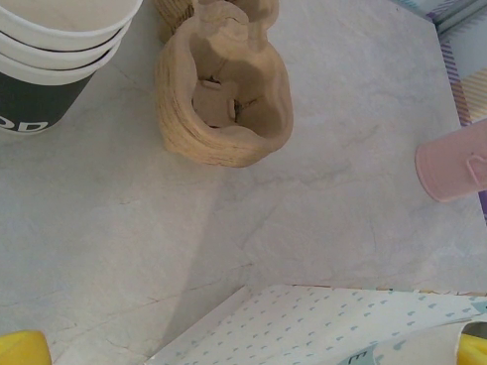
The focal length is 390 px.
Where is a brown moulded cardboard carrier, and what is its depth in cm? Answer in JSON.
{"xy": [222, 84], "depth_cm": 34.0}
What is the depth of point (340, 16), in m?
0.551
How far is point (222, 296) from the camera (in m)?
0.334
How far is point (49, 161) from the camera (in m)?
0.284
